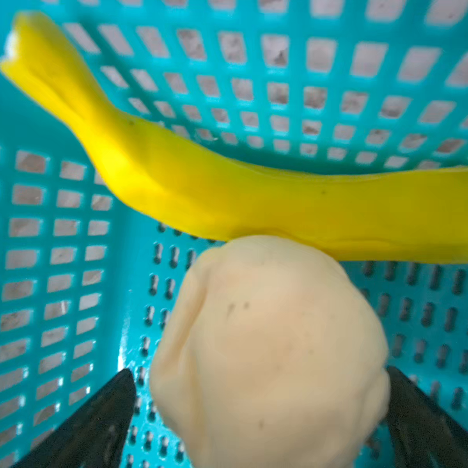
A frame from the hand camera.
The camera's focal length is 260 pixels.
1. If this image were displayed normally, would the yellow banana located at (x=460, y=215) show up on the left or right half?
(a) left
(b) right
b
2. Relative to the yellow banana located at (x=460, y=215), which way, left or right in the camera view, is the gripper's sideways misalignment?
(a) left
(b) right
a
